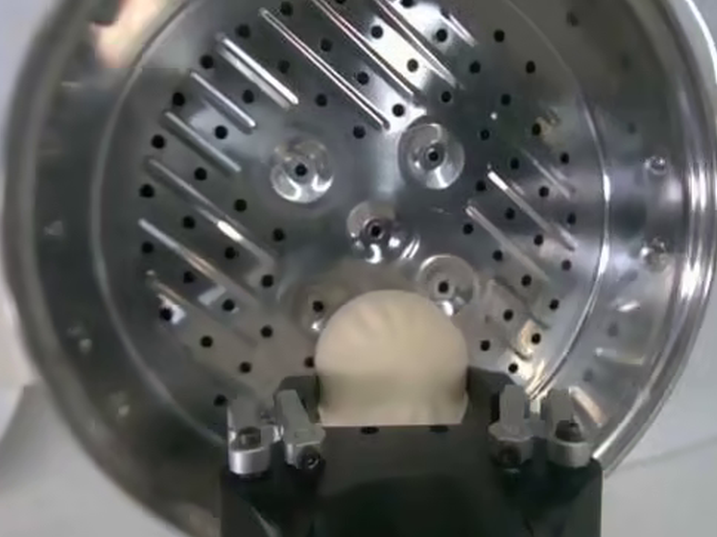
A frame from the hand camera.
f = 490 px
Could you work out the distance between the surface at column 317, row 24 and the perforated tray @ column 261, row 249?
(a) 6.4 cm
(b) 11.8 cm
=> b
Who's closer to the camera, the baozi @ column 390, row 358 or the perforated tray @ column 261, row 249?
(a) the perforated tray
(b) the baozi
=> b
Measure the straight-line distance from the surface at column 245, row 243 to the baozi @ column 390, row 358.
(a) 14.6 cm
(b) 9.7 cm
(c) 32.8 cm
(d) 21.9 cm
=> b
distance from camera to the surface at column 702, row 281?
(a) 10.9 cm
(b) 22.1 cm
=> b
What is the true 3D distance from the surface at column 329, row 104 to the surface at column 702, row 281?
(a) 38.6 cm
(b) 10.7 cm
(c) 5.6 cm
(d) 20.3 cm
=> d
